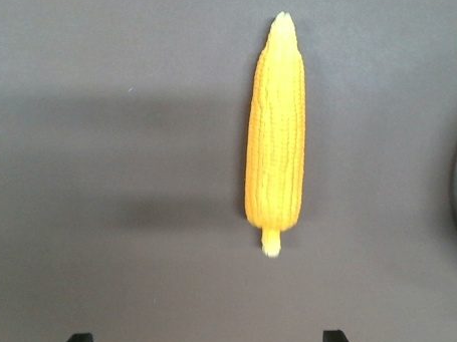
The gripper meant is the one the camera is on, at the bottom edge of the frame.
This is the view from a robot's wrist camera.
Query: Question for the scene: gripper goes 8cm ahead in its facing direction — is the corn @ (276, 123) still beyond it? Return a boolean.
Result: True
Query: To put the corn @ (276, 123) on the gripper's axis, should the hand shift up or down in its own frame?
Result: Up
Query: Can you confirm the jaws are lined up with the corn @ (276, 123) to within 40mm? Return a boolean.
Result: False
